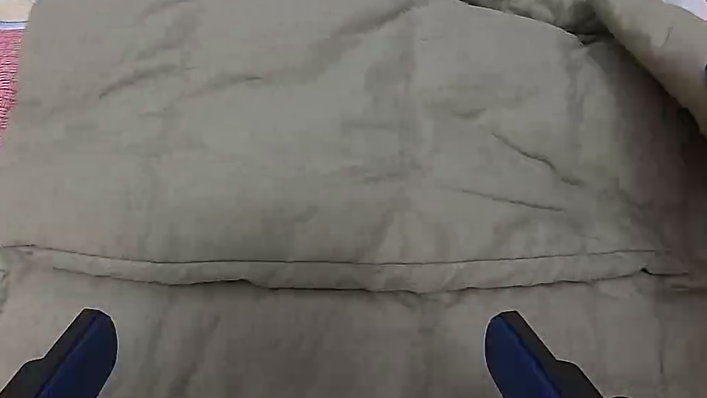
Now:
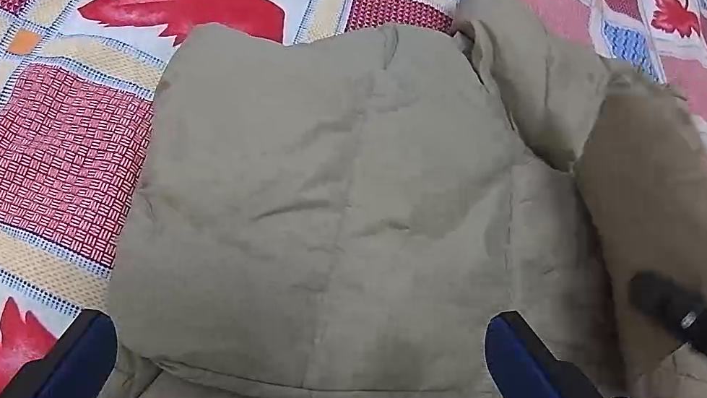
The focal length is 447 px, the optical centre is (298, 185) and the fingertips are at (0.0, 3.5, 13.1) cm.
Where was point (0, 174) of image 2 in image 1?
out of view
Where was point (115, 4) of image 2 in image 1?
out of view
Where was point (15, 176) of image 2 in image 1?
out of view
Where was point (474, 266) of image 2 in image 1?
[351, 107]
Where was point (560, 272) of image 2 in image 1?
[491, 111]
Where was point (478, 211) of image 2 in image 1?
[357, 52]
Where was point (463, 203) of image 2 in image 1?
[334, 46]
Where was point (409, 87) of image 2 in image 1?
out of view
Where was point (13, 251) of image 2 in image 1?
out of view
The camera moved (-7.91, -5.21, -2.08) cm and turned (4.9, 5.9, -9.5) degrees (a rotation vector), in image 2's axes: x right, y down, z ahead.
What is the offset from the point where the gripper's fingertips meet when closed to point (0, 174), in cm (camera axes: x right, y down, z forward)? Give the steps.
In image 1: out of view, so can't triangulate
Depth by eye ≈ 18.9 cm
Right of the camera ≈ -15.1 cm
Down from the camera ≈ -0.6 cm
From the fingertips = (right, down, depth) − fingertips = (-15.1, -0.6, 18.9) − (0.0, 3.5, 13.1) = (-15.1, -4.1, 5.8) cm
Is that point where the fingertips would close? no
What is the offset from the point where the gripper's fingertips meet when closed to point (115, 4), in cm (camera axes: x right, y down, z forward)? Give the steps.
In image 1: out of view, so can't triangulate
Depth by eye ≈ 25.4 cm
Right of the camera ≈ -11.8 cm
Down from the camera ≈ -11.7 cm
From the fingertips = (right, down, depth) − fingertips = (-11.8, -11.7, 25.4) − (0.0, 3.5, 13.1) = (-11.8, -15.2, 12.3) cm
Is that point where the fingertips would close? no
